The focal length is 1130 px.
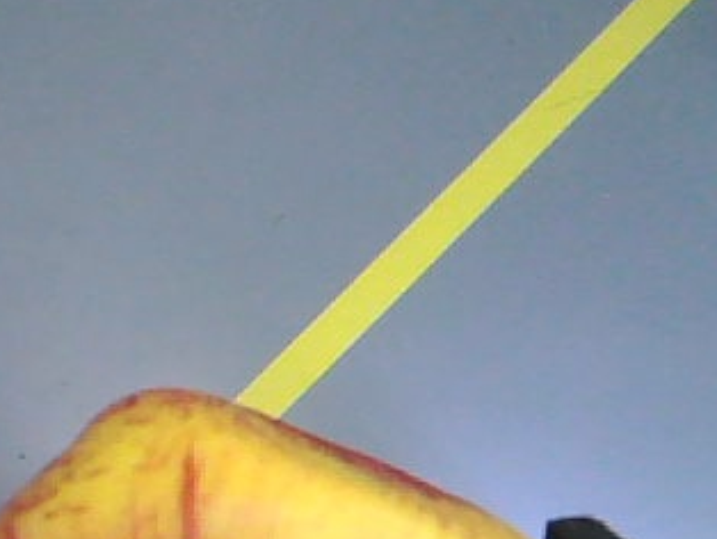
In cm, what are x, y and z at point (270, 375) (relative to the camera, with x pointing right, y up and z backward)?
(-9.9, -12.0, -126.2)

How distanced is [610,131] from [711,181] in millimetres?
126

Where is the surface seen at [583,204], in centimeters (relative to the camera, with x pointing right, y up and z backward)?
(24.9, 7.2, -130.2)

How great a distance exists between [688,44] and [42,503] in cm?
137.7

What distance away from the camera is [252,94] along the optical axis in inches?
57.23

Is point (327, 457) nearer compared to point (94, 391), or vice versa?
point (327, 457)

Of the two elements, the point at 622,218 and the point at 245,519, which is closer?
the point at 245,519

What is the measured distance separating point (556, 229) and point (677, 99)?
0.211m

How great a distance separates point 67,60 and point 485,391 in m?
0.756

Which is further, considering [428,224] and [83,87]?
[83,87]

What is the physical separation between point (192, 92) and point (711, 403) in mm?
740

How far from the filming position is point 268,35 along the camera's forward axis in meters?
1.501

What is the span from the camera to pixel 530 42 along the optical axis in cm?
141.8

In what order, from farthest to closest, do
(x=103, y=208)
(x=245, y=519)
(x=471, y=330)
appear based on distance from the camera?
(x=103, y=208) → (x=471, y=330) → (x=245, y=519)

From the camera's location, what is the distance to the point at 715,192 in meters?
1.274

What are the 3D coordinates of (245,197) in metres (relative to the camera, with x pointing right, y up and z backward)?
(-0.138, 0.088, -1.375)

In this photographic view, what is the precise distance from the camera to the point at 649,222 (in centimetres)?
127.4

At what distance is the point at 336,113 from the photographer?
4.646ft

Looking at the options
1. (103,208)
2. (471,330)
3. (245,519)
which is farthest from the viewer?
(103,208)

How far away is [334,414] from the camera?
1.226 meters

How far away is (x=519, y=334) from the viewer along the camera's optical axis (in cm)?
123.7

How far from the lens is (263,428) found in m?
0.102

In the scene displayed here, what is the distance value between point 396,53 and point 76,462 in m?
1.384
